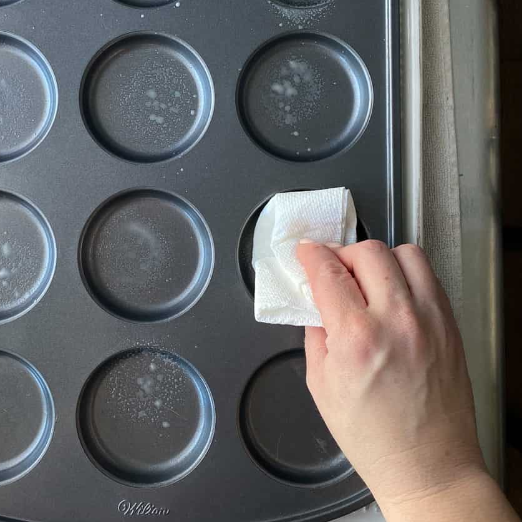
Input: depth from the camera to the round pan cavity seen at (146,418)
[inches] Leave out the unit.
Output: 21.6
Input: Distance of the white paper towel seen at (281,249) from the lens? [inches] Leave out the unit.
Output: 20.5
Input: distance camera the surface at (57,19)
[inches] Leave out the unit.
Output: 21.4
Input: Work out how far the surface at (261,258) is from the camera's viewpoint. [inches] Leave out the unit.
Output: 20.8
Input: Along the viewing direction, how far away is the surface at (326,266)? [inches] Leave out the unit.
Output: 19.9
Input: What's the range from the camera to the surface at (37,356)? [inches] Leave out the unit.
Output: 21.2
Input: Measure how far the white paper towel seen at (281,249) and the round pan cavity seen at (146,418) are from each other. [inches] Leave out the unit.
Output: 4.8
